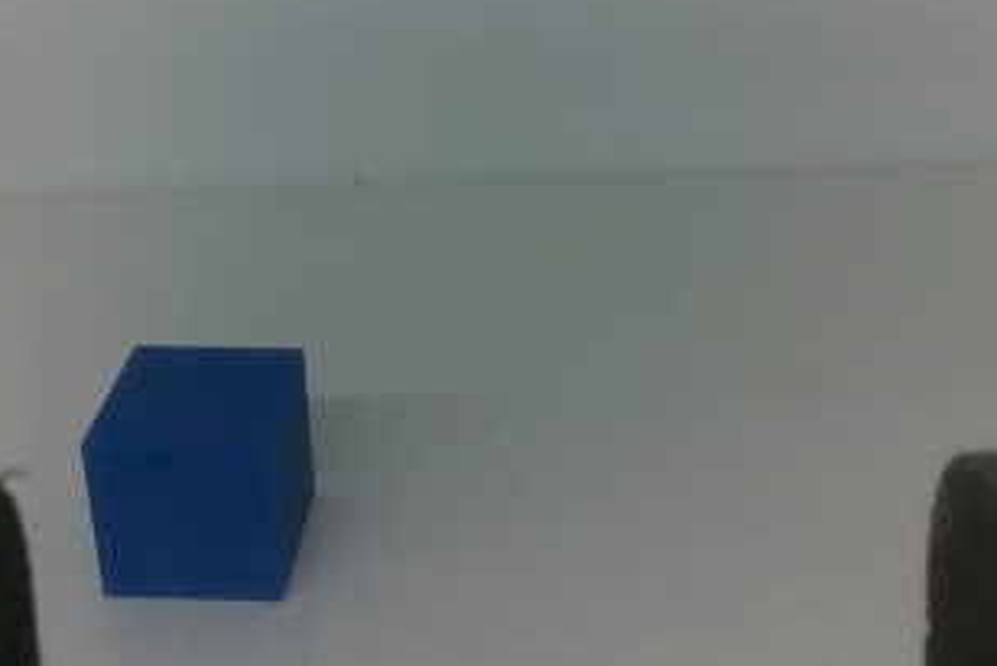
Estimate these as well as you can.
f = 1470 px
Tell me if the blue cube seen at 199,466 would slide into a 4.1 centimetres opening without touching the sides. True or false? False.
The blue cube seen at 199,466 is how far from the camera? 38.4 centimetres.
